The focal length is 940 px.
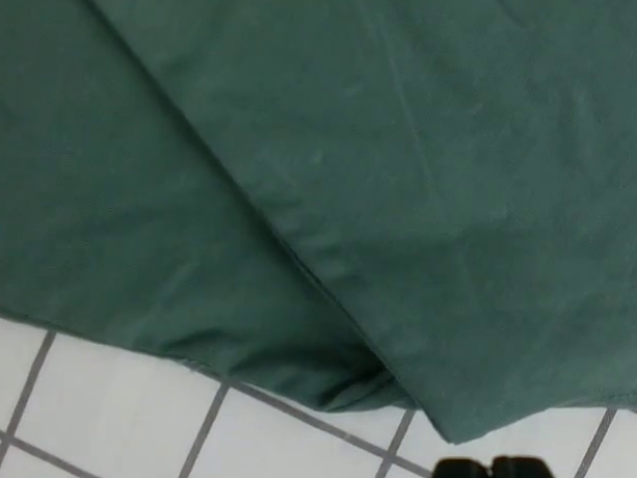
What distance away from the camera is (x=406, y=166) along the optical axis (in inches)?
9.41

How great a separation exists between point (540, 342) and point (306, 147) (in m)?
0.077

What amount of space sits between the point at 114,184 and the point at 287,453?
84 mm

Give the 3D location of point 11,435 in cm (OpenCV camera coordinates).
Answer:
(-8.1, 5.3, 26.7)

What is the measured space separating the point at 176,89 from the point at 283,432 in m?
0.093

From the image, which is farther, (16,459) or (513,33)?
(16,459)

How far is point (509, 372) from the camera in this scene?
0.219 meters

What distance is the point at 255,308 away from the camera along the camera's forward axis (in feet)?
0.817

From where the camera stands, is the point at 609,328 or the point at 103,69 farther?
the point at 103,69

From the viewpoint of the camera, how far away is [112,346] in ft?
0.857

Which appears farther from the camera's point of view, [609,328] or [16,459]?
[16,459]

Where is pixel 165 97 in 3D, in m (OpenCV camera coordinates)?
(-0.039, -0.036, 0.254)

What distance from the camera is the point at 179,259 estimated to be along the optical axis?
0.253 meters

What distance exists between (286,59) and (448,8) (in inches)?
1.69

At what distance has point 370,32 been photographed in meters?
0.242

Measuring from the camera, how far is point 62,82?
25.9cm

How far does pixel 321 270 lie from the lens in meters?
0.235

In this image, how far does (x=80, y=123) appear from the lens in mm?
259

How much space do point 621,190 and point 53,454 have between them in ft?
0.545

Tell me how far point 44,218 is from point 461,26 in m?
0.119

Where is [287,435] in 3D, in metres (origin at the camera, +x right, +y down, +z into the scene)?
(-0.008, 0.053, 0.253)
